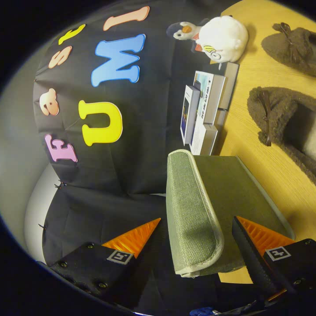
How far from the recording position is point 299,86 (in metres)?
0.111

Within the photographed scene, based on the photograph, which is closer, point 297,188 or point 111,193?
point 297,188

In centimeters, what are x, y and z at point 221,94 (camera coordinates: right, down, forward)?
(15.6, -20.0, 32.6)

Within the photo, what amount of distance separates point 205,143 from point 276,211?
287 millimetres

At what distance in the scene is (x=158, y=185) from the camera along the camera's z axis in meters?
1.113

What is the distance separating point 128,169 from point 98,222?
19.85 inches

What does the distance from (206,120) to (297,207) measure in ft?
1.117

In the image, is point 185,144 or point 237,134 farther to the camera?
point 185,144

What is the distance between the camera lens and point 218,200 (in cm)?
20.1

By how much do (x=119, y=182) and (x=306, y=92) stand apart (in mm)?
1195

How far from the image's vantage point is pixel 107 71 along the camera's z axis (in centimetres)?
63.4

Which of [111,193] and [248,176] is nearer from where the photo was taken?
[248,176]

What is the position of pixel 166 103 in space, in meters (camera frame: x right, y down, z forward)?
(0.034, -0.345, 0.747)

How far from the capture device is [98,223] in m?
0.862

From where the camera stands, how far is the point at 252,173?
265 mm

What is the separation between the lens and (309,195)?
10.9 centimetres

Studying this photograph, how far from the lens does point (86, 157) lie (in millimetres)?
1009
